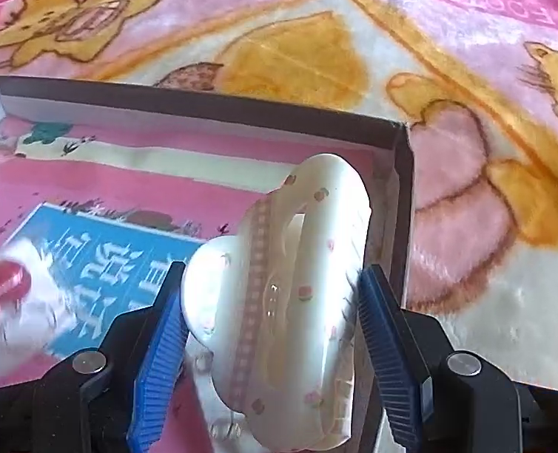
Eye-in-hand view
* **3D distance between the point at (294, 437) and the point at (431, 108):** 10.3 in.
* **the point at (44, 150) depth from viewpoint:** 11.0 in.
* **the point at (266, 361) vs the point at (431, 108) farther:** The point at (431, 108).
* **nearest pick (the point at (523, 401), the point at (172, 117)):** The point at (523, 401).
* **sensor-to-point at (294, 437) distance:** 4.0 in.
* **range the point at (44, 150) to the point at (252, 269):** 9.1 in.
